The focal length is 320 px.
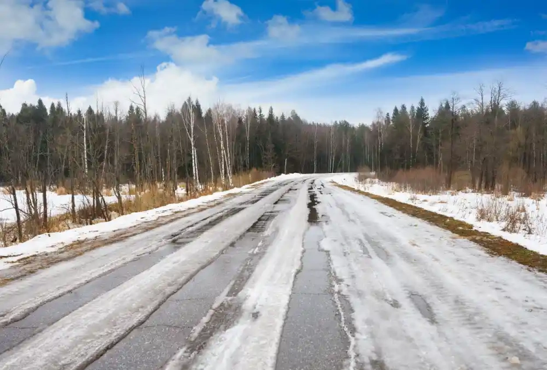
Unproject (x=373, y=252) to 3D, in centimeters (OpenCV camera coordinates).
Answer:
(162, 110, 521)

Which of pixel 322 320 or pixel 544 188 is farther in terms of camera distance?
pixel 544 188

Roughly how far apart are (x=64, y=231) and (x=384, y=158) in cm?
6618

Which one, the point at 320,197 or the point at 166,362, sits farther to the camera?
the point at 320,197

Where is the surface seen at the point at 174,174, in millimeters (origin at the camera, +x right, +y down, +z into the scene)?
(-5696, -606, 18641)

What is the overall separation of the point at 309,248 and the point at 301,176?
46.0 m

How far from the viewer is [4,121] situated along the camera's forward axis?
9016 mm

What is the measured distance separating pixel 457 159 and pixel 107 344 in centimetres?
4830

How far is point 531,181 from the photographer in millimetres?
18641

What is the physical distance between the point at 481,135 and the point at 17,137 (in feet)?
88.9

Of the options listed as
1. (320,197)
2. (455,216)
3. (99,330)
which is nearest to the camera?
(99,330)

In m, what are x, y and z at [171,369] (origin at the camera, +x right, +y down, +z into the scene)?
(-0.69, 1.24, 2.17)

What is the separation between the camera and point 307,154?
76.6 metres

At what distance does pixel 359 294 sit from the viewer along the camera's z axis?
11.5 ft

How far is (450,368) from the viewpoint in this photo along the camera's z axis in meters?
2.14

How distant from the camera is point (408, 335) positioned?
2.57 metres

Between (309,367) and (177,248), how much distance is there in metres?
3.98

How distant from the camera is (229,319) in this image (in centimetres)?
291

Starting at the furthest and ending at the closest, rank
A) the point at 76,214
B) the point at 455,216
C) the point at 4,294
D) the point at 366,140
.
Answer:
the point at 366,140, the point at 76,214, the point at 455,216, the point at 4,294

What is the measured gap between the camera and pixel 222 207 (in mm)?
12344

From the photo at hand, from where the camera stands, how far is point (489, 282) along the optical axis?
150 inches

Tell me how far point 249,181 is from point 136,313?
31.1 metres

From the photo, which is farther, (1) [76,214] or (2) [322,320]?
(1) [76,214]
